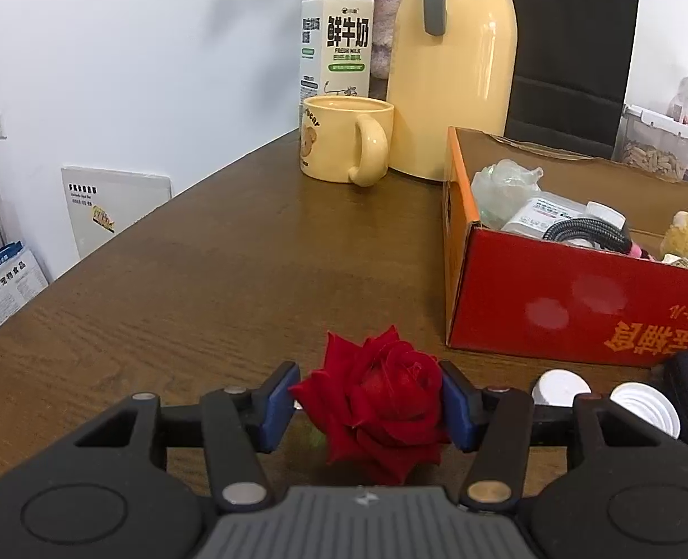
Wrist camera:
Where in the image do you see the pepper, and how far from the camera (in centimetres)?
I can't spot any pepper.
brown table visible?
yes
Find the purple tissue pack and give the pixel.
No purple tissue pack in view, so I can't say.
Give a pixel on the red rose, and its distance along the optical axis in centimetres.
(375,401), 12.5 cm
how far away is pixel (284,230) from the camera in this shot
32.1 cm
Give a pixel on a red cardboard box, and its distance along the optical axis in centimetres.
(596,309), 17.8 cm
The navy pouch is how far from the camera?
There isn't a navy pouch in this view.
